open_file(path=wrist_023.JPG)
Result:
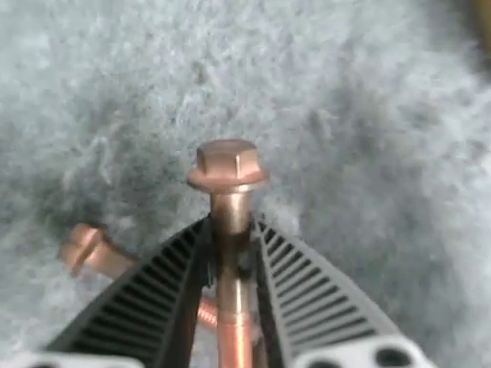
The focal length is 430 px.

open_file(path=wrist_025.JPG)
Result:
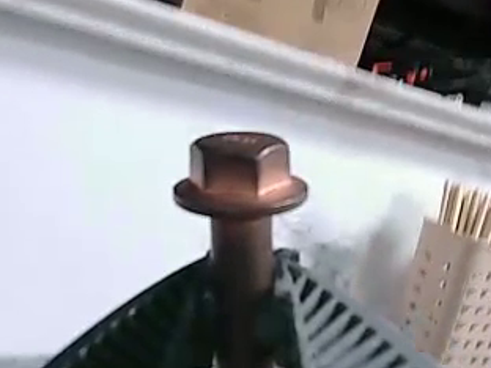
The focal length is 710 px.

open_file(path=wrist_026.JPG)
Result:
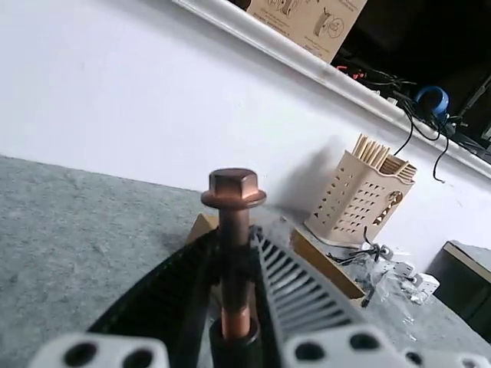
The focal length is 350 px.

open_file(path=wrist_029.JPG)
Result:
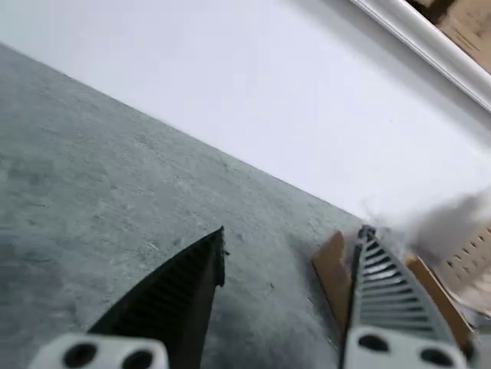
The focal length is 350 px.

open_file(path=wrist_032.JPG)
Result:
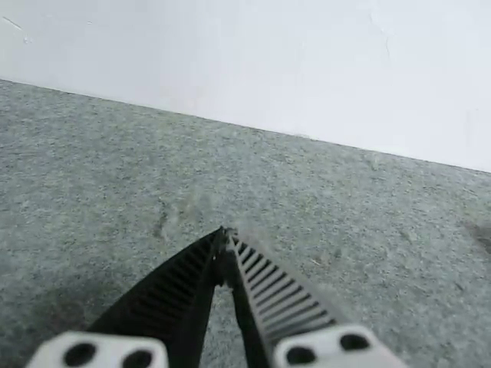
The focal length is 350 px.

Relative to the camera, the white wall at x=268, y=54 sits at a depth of 40.0 cm.
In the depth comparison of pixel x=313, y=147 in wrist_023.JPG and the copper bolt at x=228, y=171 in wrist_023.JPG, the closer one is the copper bolt at x=228, y=171 in wrist_023.JPG.
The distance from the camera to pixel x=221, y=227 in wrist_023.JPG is 11.9 cm.
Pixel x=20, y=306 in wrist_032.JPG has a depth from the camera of 20.8 cm.
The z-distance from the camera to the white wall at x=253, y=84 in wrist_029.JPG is 43.7 cm.
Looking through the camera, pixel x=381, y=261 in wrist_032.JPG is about 28.5 cm away.
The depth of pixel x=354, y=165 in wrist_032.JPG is 41.1 cm.
